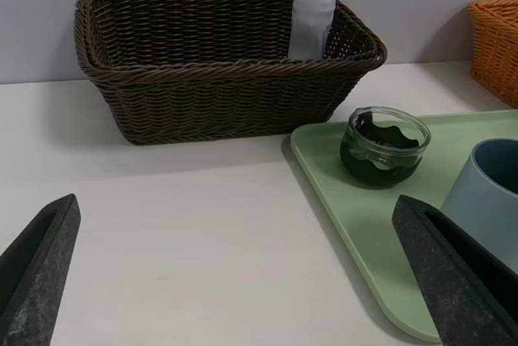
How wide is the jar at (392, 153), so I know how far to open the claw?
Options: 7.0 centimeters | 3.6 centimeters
7.0 centimeters
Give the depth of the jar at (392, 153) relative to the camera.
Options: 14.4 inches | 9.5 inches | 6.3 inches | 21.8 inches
14.4 inches
